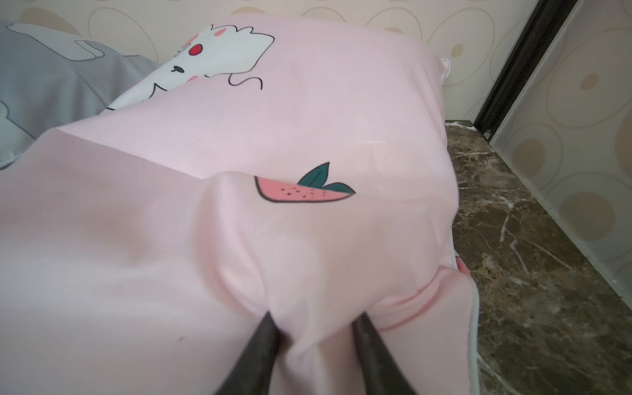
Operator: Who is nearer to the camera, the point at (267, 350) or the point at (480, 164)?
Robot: the point at (267, 350)
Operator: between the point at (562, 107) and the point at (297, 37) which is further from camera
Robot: the point at (562, 107)
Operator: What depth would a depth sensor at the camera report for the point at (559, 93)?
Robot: 305 millimetres
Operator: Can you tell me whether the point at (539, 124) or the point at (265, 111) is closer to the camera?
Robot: the point at (265, 111)
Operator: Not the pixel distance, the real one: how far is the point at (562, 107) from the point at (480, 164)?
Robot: 122 millimetres
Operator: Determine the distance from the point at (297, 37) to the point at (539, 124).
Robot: 375 millimetres
